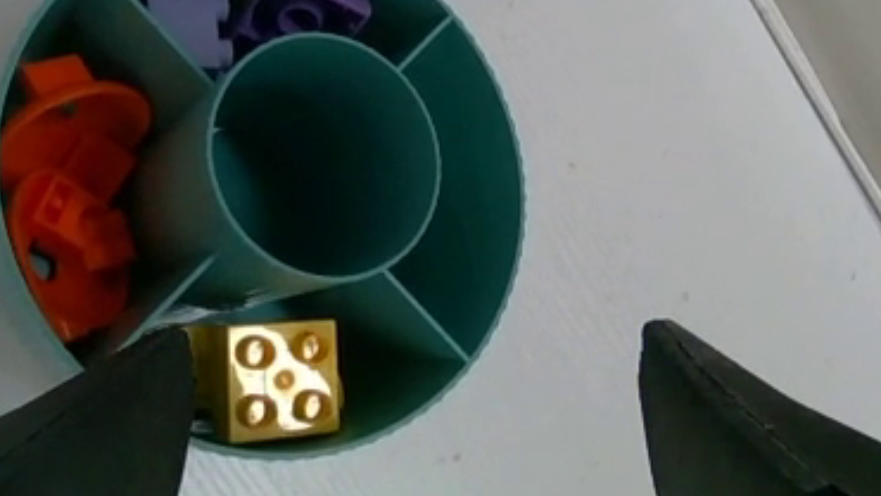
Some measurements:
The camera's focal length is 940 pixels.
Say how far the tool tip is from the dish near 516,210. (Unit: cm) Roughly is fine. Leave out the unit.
15
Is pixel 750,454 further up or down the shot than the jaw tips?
down
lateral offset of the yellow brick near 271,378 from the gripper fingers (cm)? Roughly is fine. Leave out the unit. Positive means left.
4
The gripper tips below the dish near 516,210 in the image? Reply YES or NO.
YES
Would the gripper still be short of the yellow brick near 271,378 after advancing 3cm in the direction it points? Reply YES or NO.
YES
